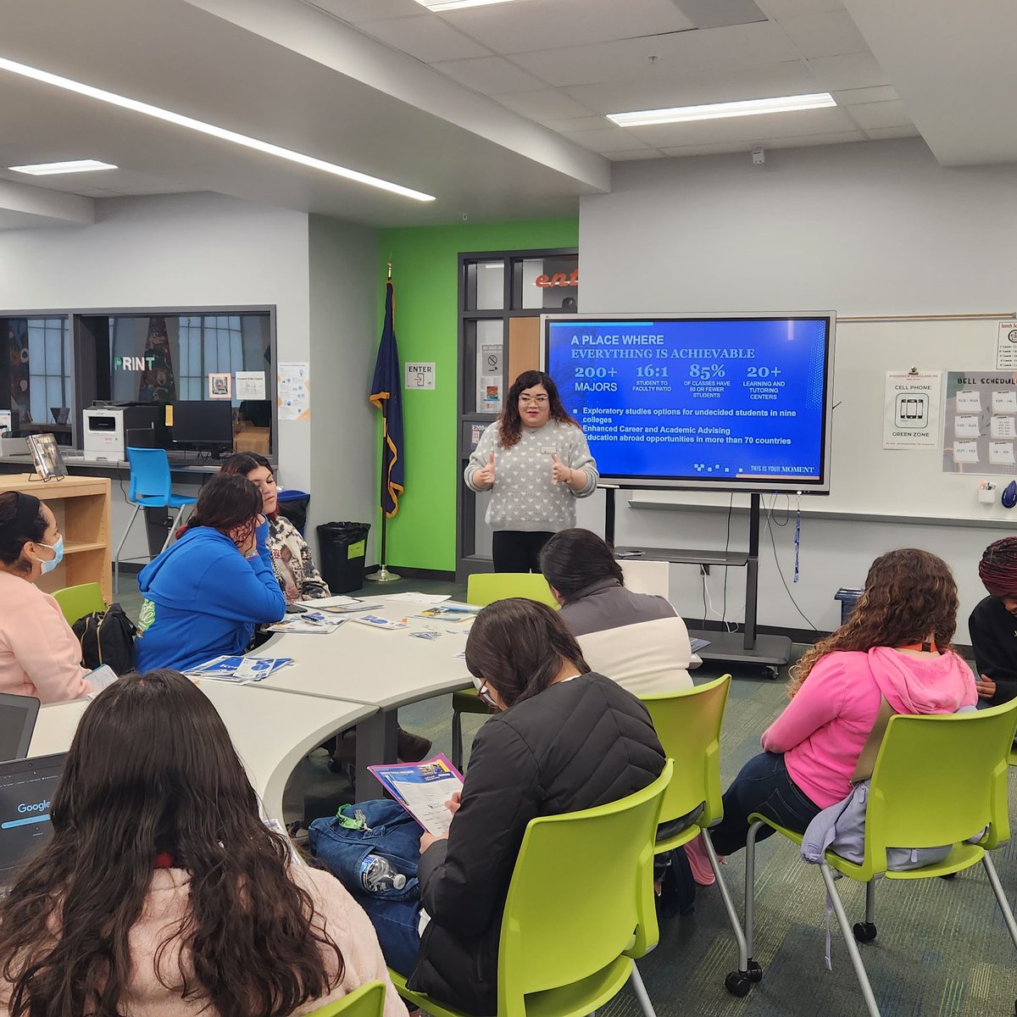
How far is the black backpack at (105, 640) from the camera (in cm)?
304.7
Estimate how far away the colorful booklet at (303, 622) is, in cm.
347.9
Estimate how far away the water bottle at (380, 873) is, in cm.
202.9
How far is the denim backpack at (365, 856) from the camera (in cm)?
216.2
